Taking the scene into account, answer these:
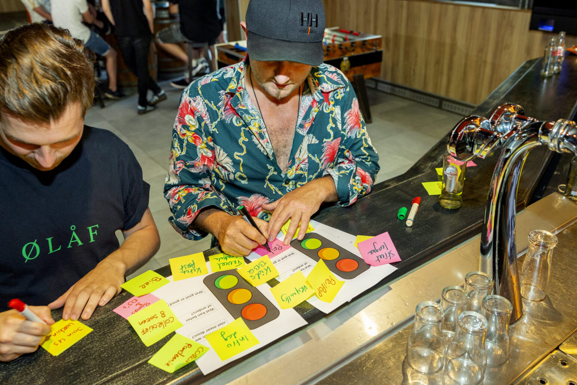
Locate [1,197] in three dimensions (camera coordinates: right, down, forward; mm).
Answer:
(-746, 11, 1193)

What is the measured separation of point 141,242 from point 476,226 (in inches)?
39.5

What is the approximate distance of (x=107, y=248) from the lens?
1396 mm

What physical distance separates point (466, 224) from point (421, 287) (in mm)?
309

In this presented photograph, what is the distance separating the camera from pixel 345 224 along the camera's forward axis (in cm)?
130

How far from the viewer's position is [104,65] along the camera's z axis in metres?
6.57

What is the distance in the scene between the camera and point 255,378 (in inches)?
33.8

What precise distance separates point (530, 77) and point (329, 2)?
4503 millimetres

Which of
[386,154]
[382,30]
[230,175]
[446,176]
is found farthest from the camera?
[382,30]

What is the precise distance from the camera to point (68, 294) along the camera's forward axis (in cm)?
106

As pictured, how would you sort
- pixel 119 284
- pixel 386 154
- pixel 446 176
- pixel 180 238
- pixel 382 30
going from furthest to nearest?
pixel 382 30, pixel 386 154, pixel 180 238, pixel 446 176, pixel 119 284

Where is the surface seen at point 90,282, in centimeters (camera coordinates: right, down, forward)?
(-47, 21, 109)

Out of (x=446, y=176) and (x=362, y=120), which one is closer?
(x=446, y=176)

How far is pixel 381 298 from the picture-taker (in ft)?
3.41

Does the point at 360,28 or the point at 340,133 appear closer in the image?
the point at 340,133

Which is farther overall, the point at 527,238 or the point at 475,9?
the point at 475,9

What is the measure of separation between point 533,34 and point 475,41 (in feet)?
2.13

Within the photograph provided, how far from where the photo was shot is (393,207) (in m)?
1.36

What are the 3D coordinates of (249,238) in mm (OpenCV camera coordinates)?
(-104, 121, 1192)

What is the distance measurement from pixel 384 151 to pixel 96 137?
3281 mm

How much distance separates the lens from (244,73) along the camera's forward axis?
4.99 ft

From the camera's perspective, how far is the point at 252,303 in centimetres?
101

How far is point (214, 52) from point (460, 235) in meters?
5.48
